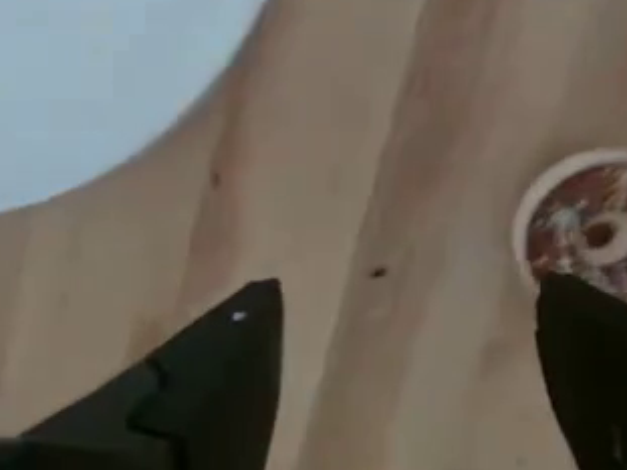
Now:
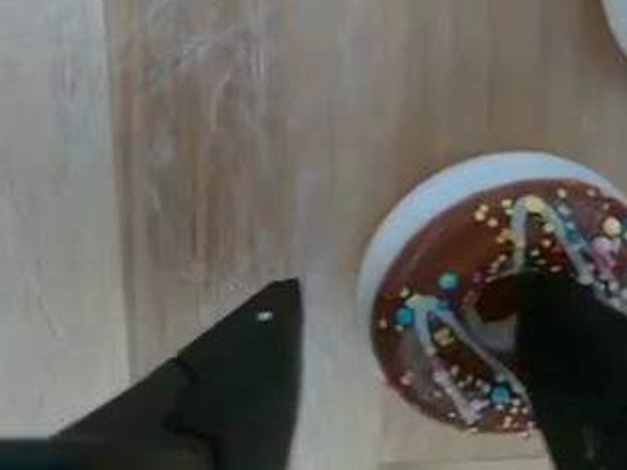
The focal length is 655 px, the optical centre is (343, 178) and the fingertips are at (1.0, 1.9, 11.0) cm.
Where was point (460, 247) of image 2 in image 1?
[590, 188]
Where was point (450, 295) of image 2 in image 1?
[581, 213]
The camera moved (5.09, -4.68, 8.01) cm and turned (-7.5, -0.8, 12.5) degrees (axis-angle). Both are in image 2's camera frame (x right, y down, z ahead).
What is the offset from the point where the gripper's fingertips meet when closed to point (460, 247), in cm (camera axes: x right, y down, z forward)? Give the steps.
Same point in image 1: (590, 188)
Lens distortion: small
Corrected for the turn = (590, 188) rotated by (7.5, 0.8, -12.5) degrees = (590, 47)
Disparity in y = 47 - 247 = -200 px
Pixels from centre = 47 - 178 = -131 px
Depth = (focal length * move down - pixels from centre * move ahead) / disparity = (655 * (-4.68) - (-131) * 8.01) / (-200) = (-3065.4 - (-1049.31)) / (-200) = -2016.09 / (-200) = 10.1 cm
Right of the camera = (x - centre x) * depth / focal length = (460 - 343) * 10.1 / 655 = 1.8 cm
Down from the camera = (y - centre y) * depth / focal length = (247 - 178) * 10.1 / 655 = 1.1 cm
Offset = (right, down, depth) - fingertips = (1.8, 1.1, 10.1) - (1.0, 1.9, 11.0) = (0.8, -0.8, -0.9) cm
Between the fingers? maybe
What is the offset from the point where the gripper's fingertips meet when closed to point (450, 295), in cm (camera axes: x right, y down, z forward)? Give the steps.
Same point in image 1: (581, 213)
Lens distortion: small
Corrected for the turn = (581, 213) rotated by (7.5, 0.8, -12.5) degrees = (586, 74)
Disparity in y = 74 - 295 = -221 px
Pixels from centre = 74 - 178 = -104 px
Depth = (focal length * move down - pixels from centre * move ahead) / disparity = (655 * (-4.68) - (-104) * 8.01) / (-221) = (-3065.4 - (-833.04)) / (-221) = -2232.36 / (-221) = 10.1 cm
Right of the camera = (x - centre x) * depth / focal length = (450 - 343) * 10.1 / 655 = 1.6 cm
Down from the camera = (y - centre y) * depth / focal length = (295 - 178) * 10.1 / 655 = 1.8 cm
Offset = (right, down, depth) - fingertips = (1.6, 1.8, 10.1) - (1.0, 1.9, 11.0) = (0.6, -0.1, -0.9) cm
Between the fingers? yes
